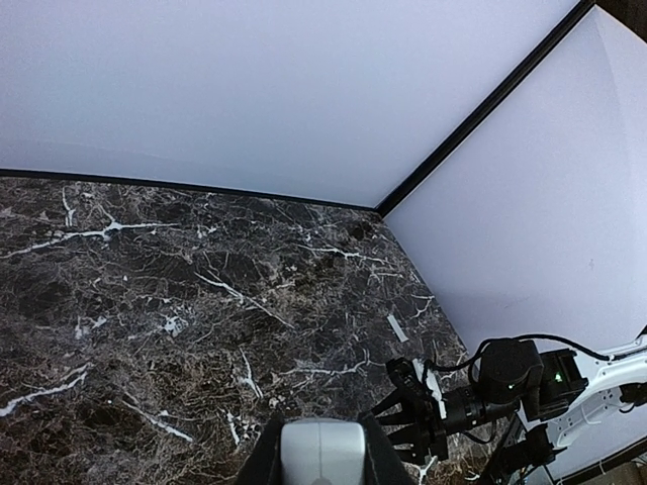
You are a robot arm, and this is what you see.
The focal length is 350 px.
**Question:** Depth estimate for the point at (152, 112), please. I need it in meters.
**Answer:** About 0.441 m.

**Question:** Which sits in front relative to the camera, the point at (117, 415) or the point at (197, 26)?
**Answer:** The point at (117, 415).

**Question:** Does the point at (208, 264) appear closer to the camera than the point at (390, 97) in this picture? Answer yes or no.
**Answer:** Yes.

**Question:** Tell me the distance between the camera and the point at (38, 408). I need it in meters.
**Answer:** About 0.230 m.

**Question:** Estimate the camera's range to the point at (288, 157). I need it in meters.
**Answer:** About 0.677 m.

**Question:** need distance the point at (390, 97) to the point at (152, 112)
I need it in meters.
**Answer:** About 0.467 m.

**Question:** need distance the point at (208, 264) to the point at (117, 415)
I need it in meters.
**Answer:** About 0.259 m.

